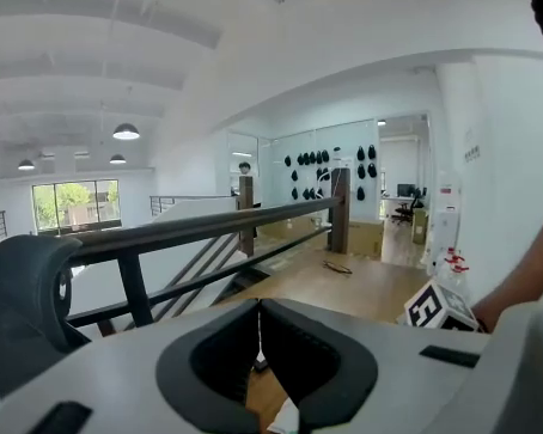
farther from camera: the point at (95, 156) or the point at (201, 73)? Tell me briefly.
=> It's the point at (95, 156).
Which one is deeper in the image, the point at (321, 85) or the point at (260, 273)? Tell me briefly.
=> It's the point at (260, 273).
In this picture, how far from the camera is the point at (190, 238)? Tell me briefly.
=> 0.5m or so.
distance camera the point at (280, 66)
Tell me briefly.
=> Its depth is about 1.7m.
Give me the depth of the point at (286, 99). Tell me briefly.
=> Approximately 1.9m.
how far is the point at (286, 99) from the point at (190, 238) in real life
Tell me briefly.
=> Approximately 2.0m.
